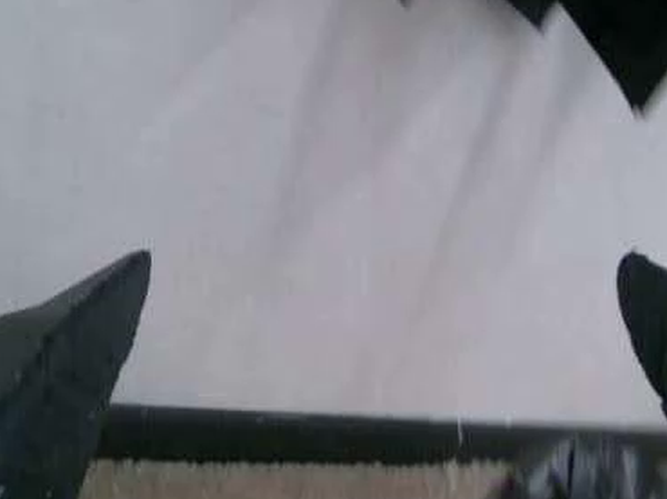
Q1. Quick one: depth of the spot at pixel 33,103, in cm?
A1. 33.7 centimetres

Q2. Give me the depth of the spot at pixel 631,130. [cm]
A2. 47.8 centimetres

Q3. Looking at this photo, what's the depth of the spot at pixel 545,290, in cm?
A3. 56.2 centimetres

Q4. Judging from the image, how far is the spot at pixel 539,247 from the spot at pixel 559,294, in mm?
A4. 66 millimetres

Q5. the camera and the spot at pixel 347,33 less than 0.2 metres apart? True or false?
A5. False

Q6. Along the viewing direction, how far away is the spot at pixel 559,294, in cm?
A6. 57.0 centimetres

